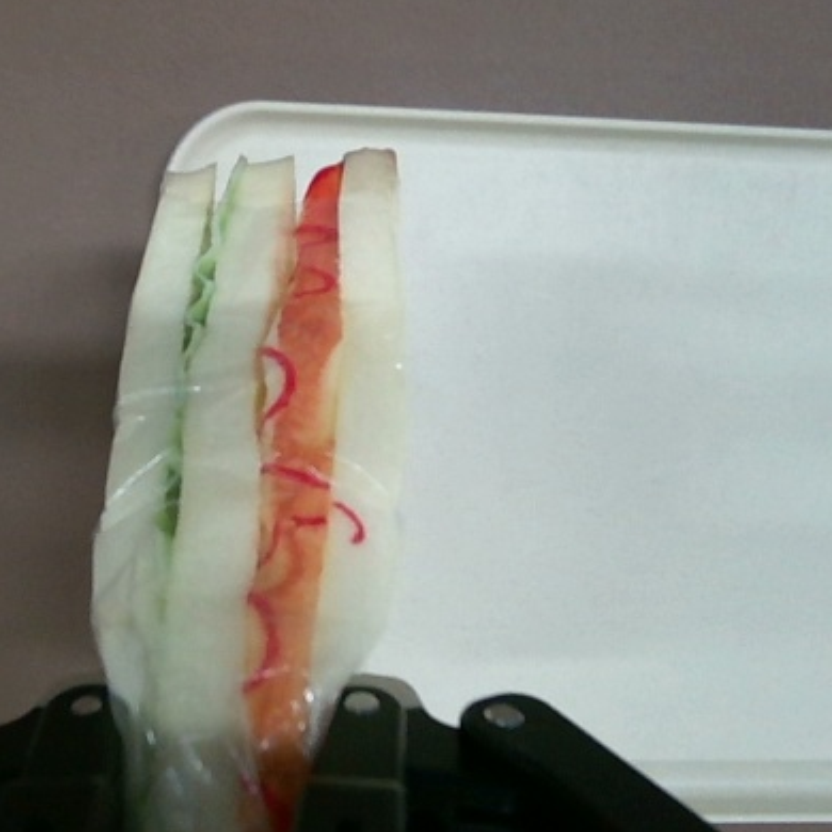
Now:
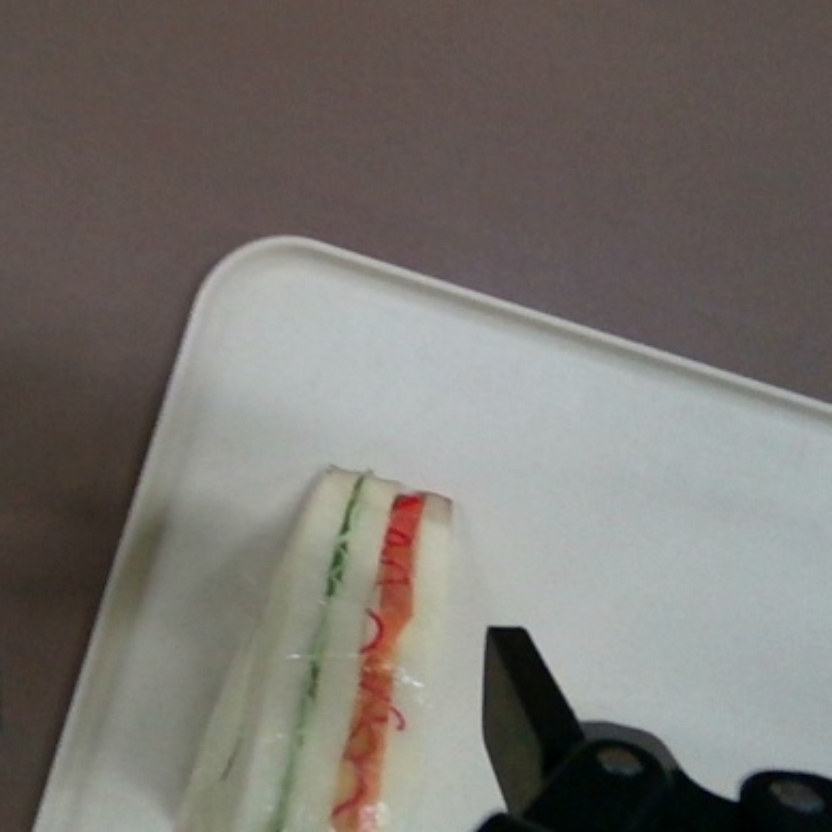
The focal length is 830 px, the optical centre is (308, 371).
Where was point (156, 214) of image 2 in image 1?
[98, 118]
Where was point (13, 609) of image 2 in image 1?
[74, 540]
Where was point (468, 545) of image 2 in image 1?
[491, 362]
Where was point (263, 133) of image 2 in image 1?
[181, 5]
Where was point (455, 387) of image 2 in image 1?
[440, 212]
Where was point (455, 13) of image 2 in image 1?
out of view
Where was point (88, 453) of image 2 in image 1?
[101, 374]
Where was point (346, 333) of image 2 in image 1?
hidden
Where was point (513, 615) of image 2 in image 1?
[550, 417]
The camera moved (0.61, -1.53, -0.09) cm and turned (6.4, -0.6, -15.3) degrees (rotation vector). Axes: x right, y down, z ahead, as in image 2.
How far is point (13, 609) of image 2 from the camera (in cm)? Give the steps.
Same point in image 1: (74, 540)
Lens distortion: small
With the camera's turn undone = (74, 540) rotated by (-6.4, 0.6, 15.3) degrees = (28, 568)
Shift in y = 568 - 609 = -41 px
Pixels from centre = 568 - 371 = 197 px
Depth = (focal length * move down - pixels from centre * move ahead) / shift = (830 * (-1.53) - 197 * (-0.09)) / (-41) = (-1269.9 - (-17.73)) / (-41) = -1252.17 / (-41) = 30.5 cm
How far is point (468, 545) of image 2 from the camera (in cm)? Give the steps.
Same point in image 1: (491, 362)
Lens distortion: small
With the camera's turn undone = (491, 362) rotated by (-6.4, 0.6, 15.3) degrees = (485, 504)
Shift in y = 504 - 545 = -41 px
Pixels from centre = 504 - 371 = 133 px
Depth = (focal length * move down - pixels from centre * move ahead) / shift = (830 * (-1.53) - 133 * (-0.09)) / (-41) = (-1269.9 - (-11.97)) / (-41) = -1257.93 / (-41) = 30.7 cm
